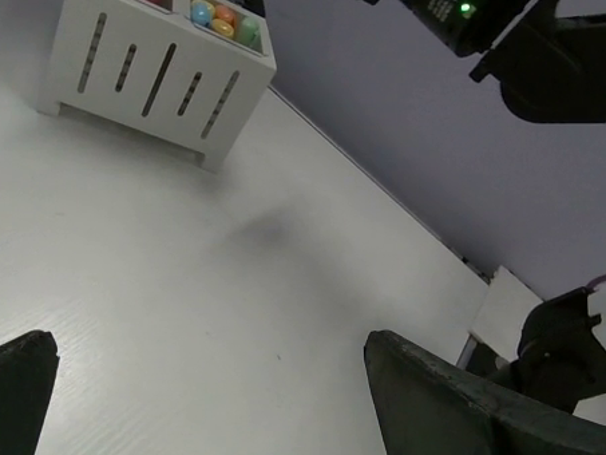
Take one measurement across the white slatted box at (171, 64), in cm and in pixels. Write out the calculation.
True span ≈ 18.5 cm
Endpoints: (58, 26), (261, 94)
Apparent span = √((261 - 58)² + (94 - 26)²) = 214 px
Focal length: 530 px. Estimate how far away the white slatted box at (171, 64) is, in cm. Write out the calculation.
Distance from the camera = focal length × true span / apparent span = 530 × 18.5 / 214 = 45.8 cm
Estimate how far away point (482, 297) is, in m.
0.66
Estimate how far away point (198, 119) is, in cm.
50.4
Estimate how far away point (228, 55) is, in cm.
45.9
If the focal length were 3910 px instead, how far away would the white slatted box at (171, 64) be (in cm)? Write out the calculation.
Distance from the camera = focal length × true span / apparent span = 3910 × 18.5 / 214 = 338.0 cm
